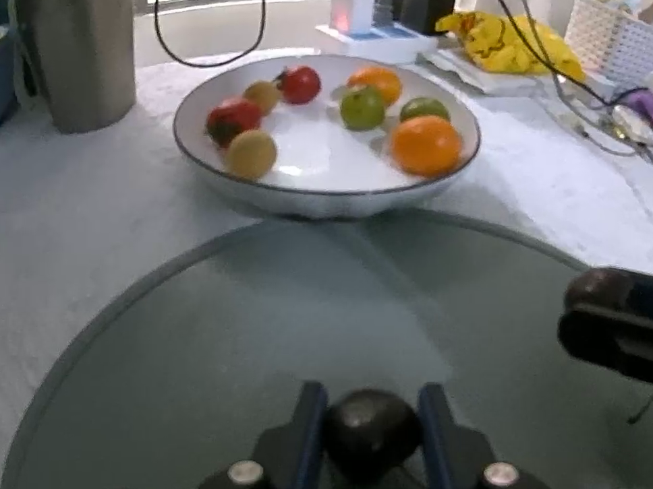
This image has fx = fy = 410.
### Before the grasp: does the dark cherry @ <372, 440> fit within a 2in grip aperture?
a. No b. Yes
b

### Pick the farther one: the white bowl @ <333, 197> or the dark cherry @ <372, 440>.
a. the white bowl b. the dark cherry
a

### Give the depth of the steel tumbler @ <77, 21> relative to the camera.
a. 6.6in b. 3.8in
a

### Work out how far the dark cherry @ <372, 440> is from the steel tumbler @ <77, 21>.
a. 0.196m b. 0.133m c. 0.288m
c

